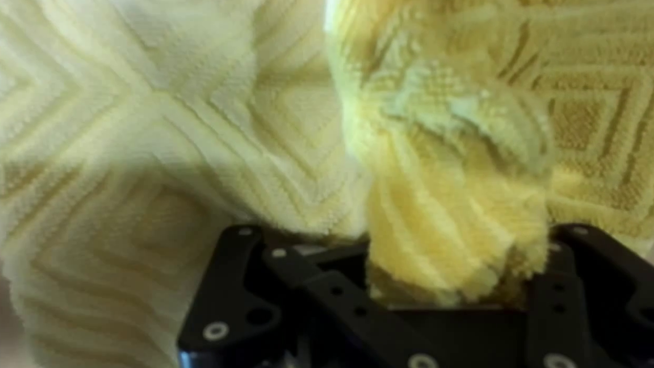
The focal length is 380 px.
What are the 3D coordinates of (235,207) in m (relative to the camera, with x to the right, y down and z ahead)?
(-0.029, 0.008, 0.122)

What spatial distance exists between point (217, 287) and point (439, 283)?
0.058 metres

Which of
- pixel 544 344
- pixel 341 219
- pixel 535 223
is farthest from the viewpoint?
pixel 341 219

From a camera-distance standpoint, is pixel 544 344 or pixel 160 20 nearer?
pixel 544 344

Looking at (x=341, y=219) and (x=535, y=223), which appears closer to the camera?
(x=535, y=223)

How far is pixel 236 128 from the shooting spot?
116mm

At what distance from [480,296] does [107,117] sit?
0.391ft

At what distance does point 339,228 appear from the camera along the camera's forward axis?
11.9cm

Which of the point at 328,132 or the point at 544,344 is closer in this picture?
the point at 544,344

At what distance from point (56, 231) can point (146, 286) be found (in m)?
0.032

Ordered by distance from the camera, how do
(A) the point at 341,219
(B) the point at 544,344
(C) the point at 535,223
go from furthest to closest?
(A) the point at 341,219 → (C) the point at 535,223 → (B) the point at 544,344

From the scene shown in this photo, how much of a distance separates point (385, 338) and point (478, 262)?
36mm

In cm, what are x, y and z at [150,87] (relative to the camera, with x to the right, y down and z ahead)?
(-5.3, -2.9, 11.5)

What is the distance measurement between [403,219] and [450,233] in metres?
0.012

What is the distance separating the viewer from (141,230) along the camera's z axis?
12.7 cm

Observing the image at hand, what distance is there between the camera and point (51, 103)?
117 mm

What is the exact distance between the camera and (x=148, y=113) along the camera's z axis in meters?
0.118

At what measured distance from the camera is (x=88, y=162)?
0.394 ft

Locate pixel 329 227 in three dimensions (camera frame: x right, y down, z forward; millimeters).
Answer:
(1, 14, 120)

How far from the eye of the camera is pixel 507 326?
90mm

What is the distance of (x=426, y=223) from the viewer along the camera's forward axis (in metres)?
0.100

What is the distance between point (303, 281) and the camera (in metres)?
0.098
